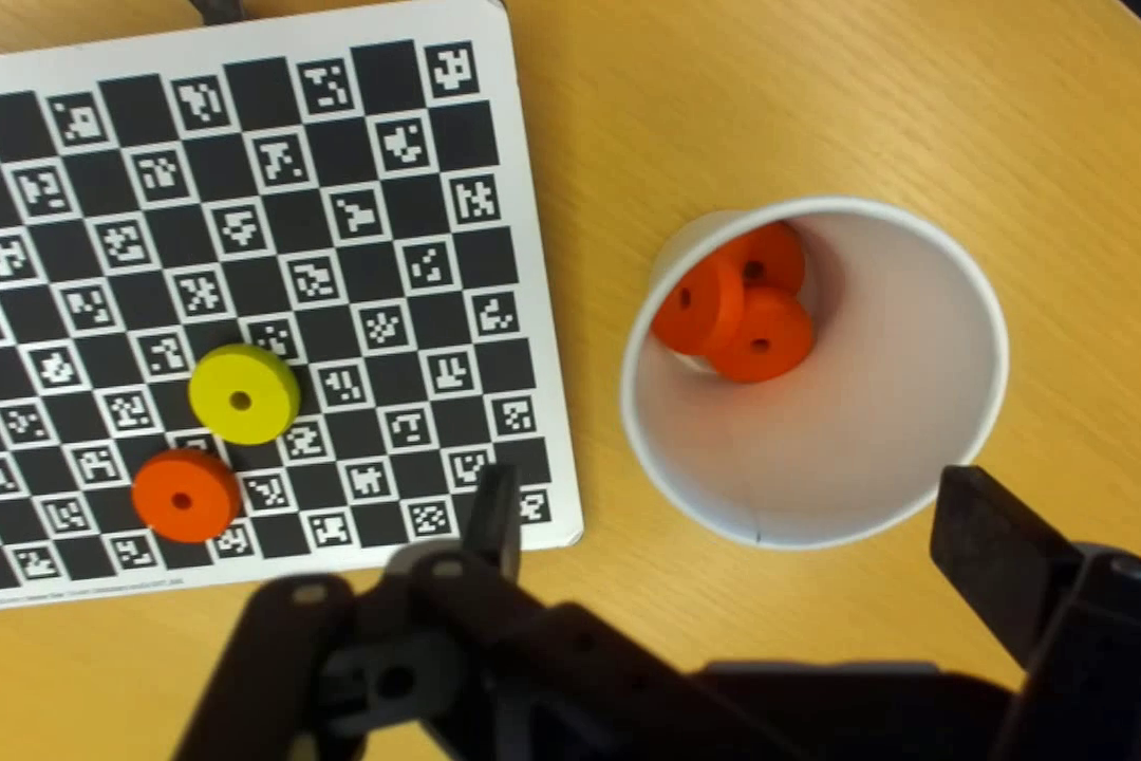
The picture puts the checkered mat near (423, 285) at a depth of 11 inches.
The distance of the white cup near (882, 402) from the checkered mat is about 6 inches.
Of the pair the white cup and the yellow disc, the one farther out is the yellow disc.
